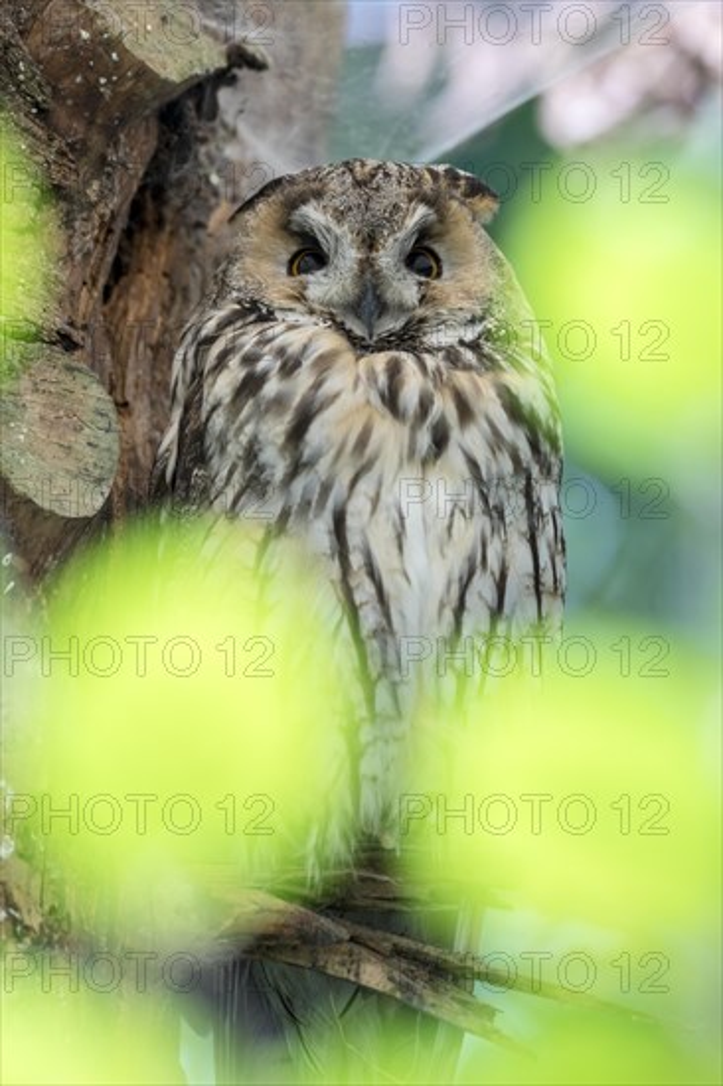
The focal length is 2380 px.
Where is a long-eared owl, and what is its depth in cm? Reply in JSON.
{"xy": [376, 421], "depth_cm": 84.2}
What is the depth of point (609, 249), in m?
0.610
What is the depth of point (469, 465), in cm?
85.0
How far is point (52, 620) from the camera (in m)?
0.735
